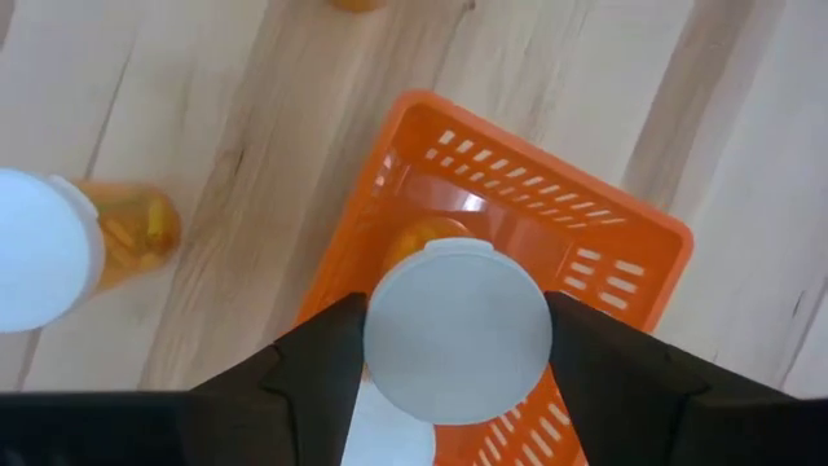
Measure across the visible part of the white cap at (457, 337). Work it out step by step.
Actual size: about 4.5 cm
Edge pixels: (457, 238), (457, 425)
Size in pixels = 425 - 238 = 187 px
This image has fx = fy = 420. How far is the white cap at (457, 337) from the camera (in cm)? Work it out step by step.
Depth = focal length * actual size / size in pixels = 420 * 4.5 / 187 = 10.1 cm
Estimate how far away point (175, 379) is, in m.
0.186
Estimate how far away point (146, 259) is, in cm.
15.7
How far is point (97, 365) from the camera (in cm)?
18.1
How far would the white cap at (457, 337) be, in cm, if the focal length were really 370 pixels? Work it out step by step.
Depth = focal length * actual size / size in pixels = 370 * 4.5 / 187 = 8.9 cm
